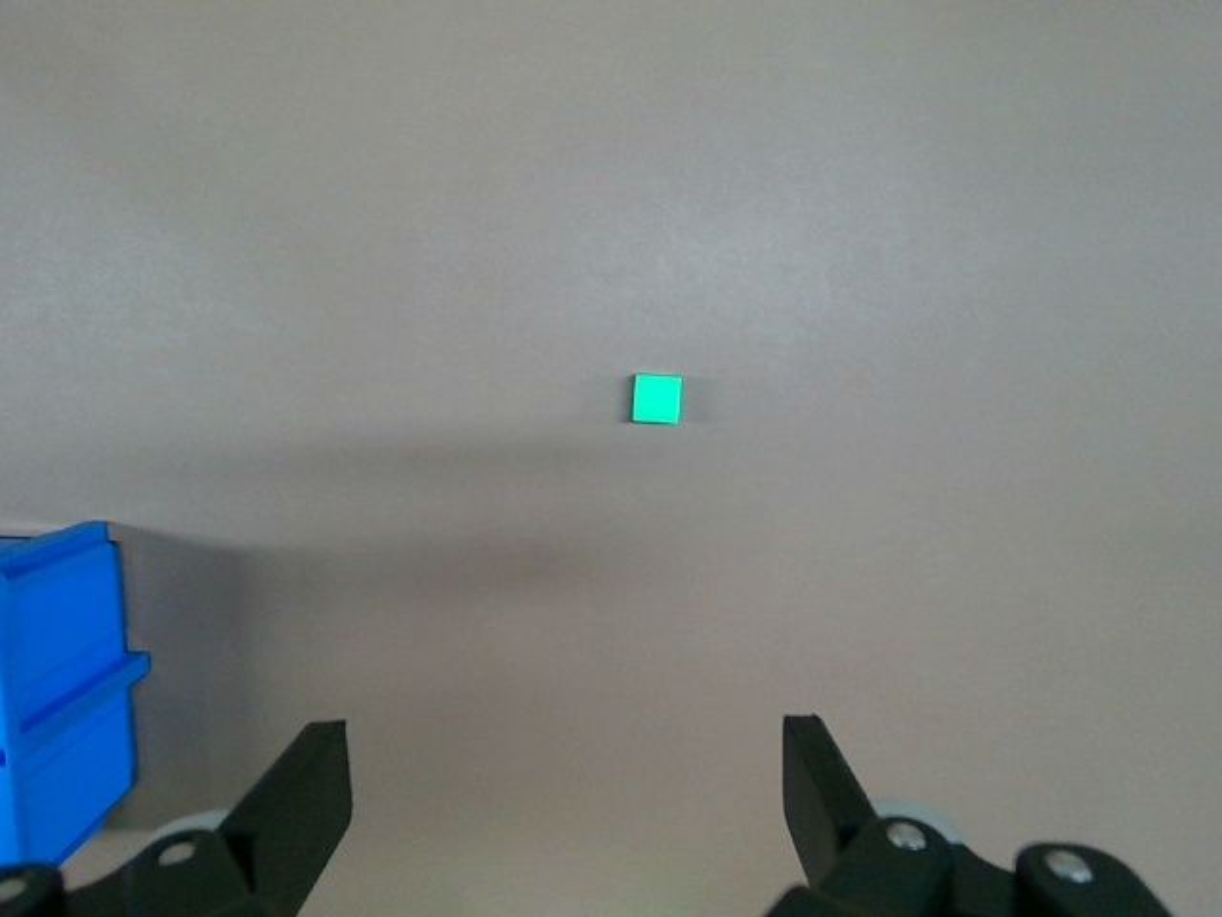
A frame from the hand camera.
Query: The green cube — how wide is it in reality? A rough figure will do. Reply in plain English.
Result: The width of the green cube is 0.04 metres.
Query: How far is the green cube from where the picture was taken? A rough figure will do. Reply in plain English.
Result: In camera coordinates, the green cube has a depth of 0.57 metres.
